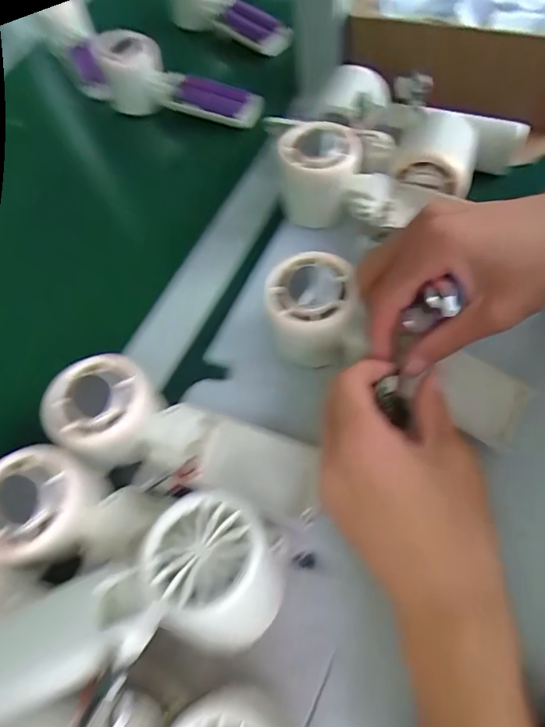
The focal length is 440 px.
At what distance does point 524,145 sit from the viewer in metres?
0.347

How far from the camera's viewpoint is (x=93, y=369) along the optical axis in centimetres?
26.4

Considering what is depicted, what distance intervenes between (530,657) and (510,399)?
129mm

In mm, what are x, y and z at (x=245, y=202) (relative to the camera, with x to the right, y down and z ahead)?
(-24, -141, 387)

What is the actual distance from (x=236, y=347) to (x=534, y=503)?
0.659ft

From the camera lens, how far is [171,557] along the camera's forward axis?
0.190 meters

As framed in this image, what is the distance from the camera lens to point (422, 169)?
1.032 ft

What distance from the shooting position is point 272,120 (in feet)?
1.192

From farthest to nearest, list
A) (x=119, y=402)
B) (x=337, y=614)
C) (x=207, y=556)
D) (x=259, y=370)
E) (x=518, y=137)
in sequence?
(x=518, y=137), (x=259, y=370), (x=119, y=402), (x=337, y=614), (x=207, y=556)

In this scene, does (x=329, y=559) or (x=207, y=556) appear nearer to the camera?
(x=207, y=556)

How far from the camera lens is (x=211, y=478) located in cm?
25.8

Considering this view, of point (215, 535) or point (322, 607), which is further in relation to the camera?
point (322, 607)

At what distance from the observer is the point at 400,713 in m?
0.209

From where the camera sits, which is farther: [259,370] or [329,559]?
[259,370]

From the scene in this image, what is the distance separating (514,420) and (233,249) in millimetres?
250

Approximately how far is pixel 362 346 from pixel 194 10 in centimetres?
50.3

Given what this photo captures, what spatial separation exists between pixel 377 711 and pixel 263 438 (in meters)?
0.143

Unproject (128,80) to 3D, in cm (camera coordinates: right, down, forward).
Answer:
(-14.4, -28.2, 44.0)

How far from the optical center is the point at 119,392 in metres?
0.257

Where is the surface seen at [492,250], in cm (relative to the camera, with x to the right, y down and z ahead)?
(10.4, -5.4, 21.0)

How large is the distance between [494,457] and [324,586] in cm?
11.7

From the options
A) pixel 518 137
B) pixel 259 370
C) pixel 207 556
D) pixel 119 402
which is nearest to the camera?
pixel 207 556

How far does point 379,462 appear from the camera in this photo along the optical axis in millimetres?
194
